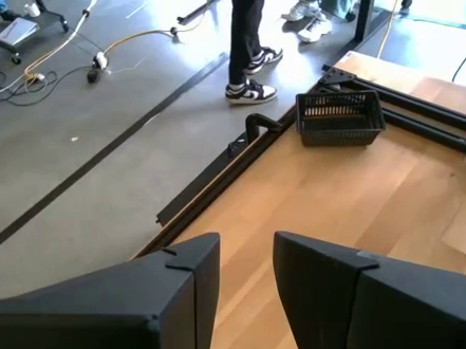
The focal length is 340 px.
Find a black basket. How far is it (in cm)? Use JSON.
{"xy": [340, 117], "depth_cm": 72.3}
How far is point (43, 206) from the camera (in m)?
2.042
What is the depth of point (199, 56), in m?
2.740
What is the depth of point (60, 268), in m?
1.748
